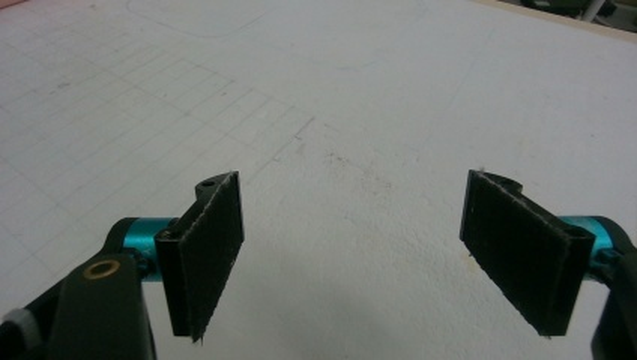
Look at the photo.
Query: Measure how much further back the spot at (460, 23) is relative to the spot at (116, 83). Roughly is fine.
Result: About 69 millimeters
Query: How far does the spot at (116, 83) sit from the spot at (460, 23)? Roughly is fine.
Result: About 320 millimeters
Query: I want to know how far the spot at (592, 170) is from the camera. Roughly is fine.
Result: About 205 millimeters
Query: In terms of distance from the camera, by what margin does the spot at (484, 71) exceed the spot at (328, 179)? Roughly is fine.
Result: About 76 millimeters
Query: Not the pixel distance, the real one: how far is the spot at (484, 71) from the spot at (368, 56)? Roughly is fine.
Result: About 97 millimeters
Query: Estimate the distance between the camera and the spot at (253, 318). Roughly is fine.
Result: About 146 millimeters
